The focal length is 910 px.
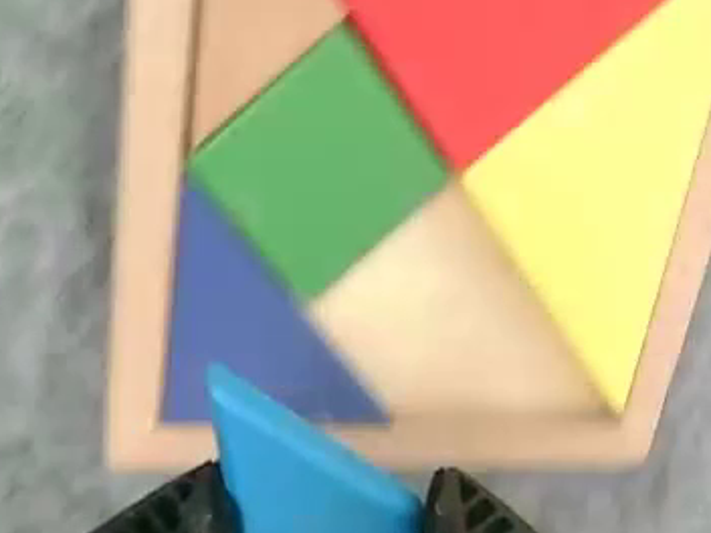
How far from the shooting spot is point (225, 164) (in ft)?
0.555

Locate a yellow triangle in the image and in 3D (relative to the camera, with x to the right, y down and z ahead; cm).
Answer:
(619,194), at (5.6, -1.5, 20.2)

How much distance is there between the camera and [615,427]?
0.225 metres

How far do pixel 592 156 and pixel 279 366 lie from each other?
0.255 feet

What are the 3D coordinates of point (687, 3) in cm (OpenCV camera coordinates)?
(6.5, -5.1, 19.1)

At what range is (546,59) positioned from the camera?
0.185 metres

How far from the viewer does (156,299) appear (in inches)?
6.97

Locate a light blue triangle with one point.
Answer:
(303, 525)

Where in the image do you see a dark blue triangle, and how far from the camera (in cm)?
[245, 324], 18.3 cm

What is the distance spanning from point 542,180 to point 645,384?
62mm

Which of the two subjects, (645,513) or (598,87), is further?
(645,513)

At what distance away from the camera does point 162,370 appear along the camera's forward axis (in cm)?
18.0

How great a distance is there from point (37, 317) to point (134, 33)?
5.7 centimetres

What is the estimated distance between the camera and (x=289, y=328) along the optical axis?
18.7 centimetres

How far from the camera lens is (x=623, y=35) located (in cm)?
18.9

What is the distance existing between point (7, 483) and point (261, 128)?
0.091 metres

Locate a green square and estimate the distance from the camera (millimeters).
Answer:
(316, 164), 176 millimeters

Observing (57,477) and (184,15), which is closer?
(184,15)

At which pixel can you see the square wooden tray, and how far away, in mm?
(152, 172), 168 mm

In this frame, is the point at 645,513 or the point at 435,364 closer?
the point at 435,364

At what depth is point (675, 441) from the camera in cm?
24.9

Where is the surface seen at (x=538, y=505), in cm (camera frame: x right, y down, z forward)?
(4.8, 6.2, 24.0)
